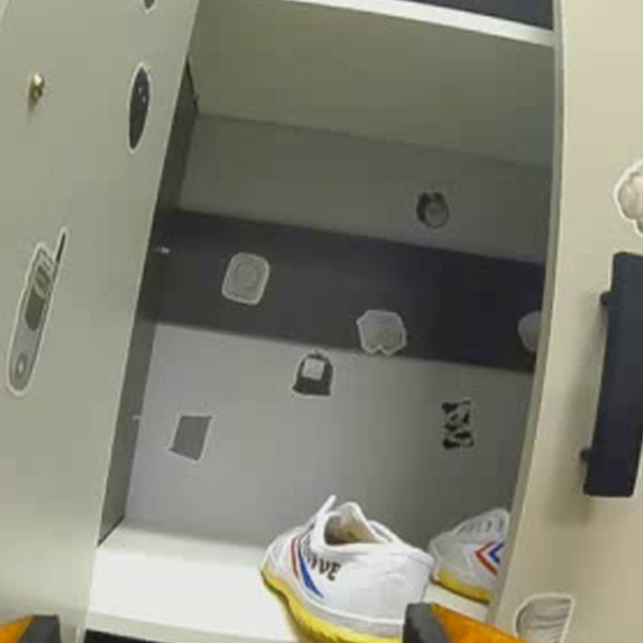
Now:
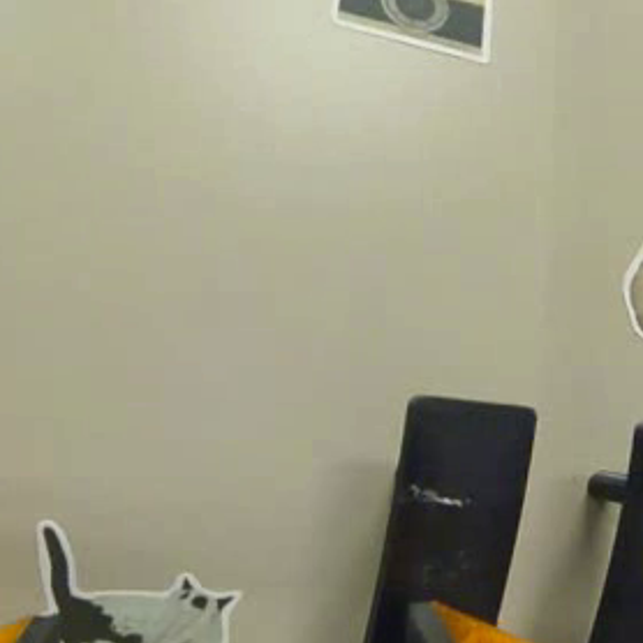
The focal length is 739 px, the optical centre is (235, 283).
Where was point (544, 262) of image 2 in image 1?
[568, 183]
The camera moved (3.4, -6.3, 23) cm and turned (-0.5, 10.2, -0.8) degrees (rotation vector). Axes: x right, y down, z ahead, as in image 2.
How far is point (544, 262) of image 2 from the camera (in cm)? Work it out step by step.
In image 1: (568, 183)
Lens distortion: too large to triangulate
Depth by eye ≈ 20.6 cm
